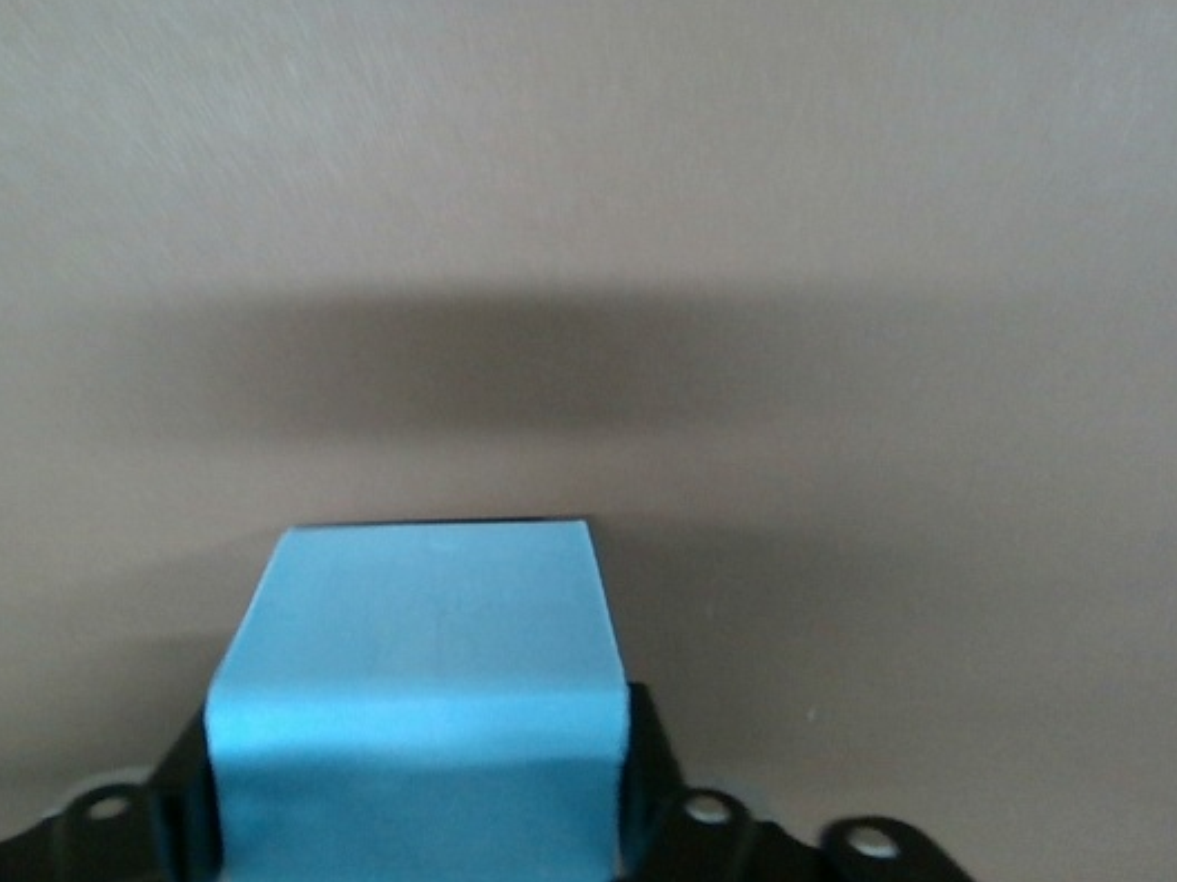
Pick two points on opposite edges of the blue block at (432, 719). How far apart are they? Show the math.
True size: about 6.1 cm
Edge pixels: (206, 719), (627, 719)
Apparent size = 627 - 206 = 421 px
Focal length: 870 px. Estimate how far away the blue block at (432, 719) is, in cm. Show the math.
Depth = focal length * true size / apparent size = 870 * 6.1 / 421 = 12.6 cm
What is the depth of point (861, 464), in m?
0.181
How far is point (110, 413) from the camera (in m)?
0.167
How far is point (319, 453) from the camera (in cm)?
17.2
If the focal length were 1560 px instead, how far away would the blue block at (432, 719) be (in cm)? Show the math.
Depth = focal length * true size / apparent size = 1560 * 6.1 / 421 = 22.6 cm
